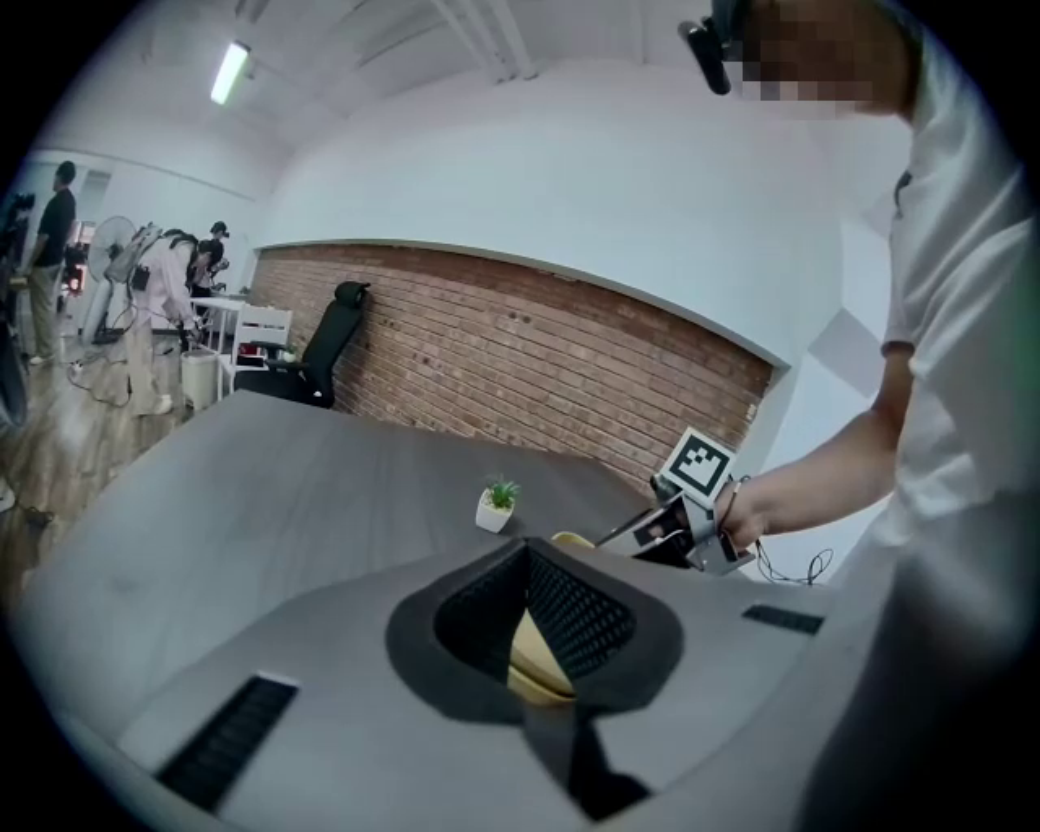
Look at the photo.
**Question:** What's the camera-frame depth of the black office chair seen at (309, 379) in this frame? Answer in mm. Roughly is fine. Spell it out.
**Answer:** one thousand two hundred thirty-nine millimetres

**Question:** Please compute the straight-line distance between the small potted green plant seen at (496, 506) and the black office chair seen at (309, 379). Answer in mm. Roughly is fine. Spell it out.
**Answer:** one thousand five hundred eighty-nine millimetres

